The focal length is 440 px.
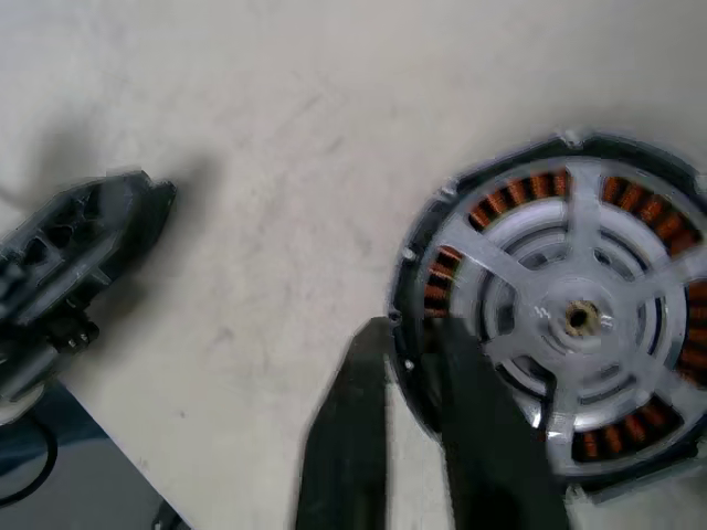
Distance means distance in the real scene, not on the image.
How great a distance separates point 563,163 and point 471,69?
66 millimetres

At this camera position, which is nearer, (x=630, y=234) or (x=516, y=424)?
(x=516, y=424)

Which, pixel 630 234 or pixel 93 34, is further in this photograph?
pixel 93 34

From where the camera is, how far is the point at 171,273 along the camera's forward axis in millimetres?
194

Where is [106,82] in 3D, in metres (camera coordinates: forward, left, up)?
(0.209, 0.117, 0.088)

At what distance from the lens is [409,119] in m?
0.15

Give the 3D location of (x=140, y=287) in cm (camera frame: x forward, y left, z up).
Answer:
(19.9, 9.5, -1.0)

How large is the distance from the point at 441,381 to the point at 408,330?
0.079ft

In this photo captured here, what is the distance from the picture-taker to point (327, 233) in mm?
169

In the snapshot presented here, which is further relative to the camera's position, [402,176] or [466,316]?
[402,176]

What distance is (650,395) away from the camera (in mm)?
93

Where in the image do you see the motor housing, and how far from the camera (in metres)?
[558,320], 0.099 metres

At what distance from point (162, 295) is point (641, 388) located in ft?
0.59

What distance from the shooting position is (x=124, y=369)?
0.21 meters

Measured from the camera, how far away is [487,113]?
0.473 ft

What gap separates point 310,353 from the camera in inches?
6.80

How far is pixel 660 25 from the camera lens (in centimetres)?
12.7
